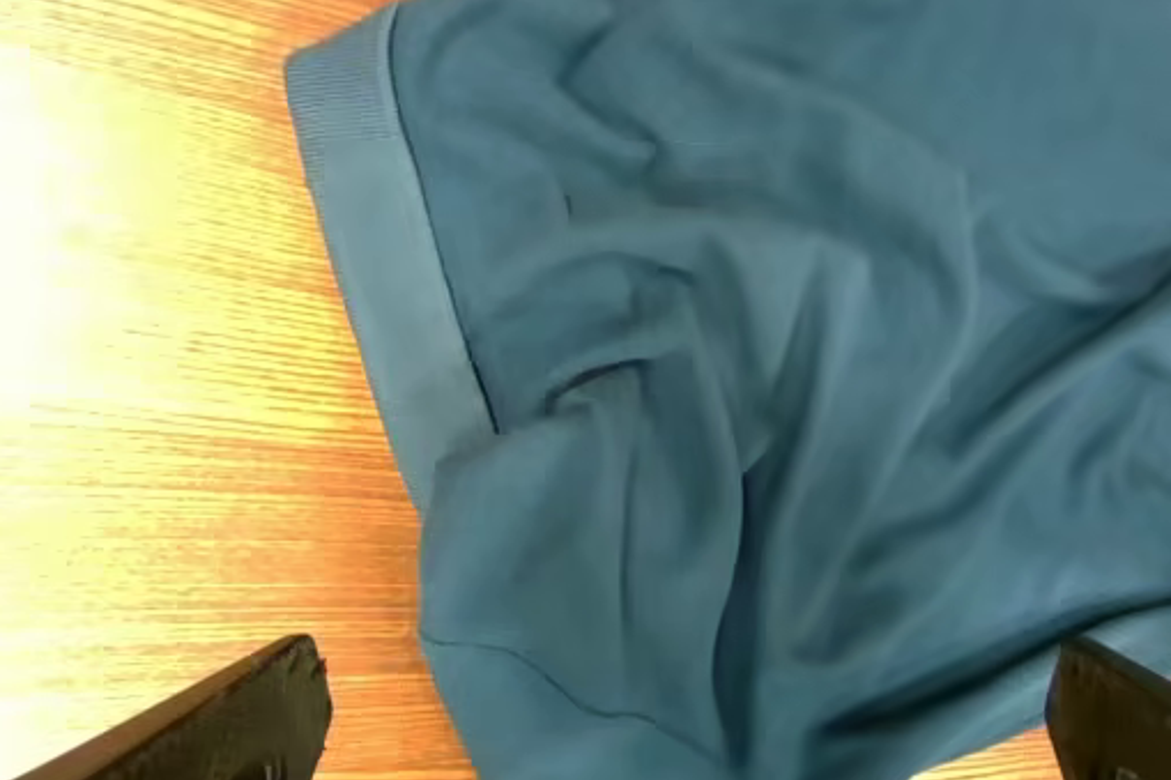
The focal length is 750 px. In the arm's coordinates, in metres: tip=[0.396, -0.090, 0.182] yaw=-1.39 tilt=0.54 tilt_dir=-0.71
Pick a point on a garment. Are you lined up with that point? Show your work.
Garment: at (859, 284)
Where the gripper would land: (481, 454)
Error right in the picture ≈ 0.148 m
Error up in the picture ≈ 0.057 m
Picture right, in the arm's axes = (cos(yaw), sin(yaw)) = (cos(-1.39), sin(-1.39)) = (0.180, -0.984)
Picture up, in the arm's axes = (-sin(yaw), cos(yaw)) = (0.984, 0.180)
Move = error right × picture right + error up × picture up = 0.148 × (0.180, -0.984) + 0.057 × (0.984, 0.180) = (0.083, -0.135) m
Goal = tip + move = (0.396, -0.090) + (0.083, -0.135) = (0.479, -0.225) m
Length of the move = √(0.083² + (-0.135)²) = 0.158 m
Lined up (within 0.02 m)? 0.158 ≥ 0.02, so no
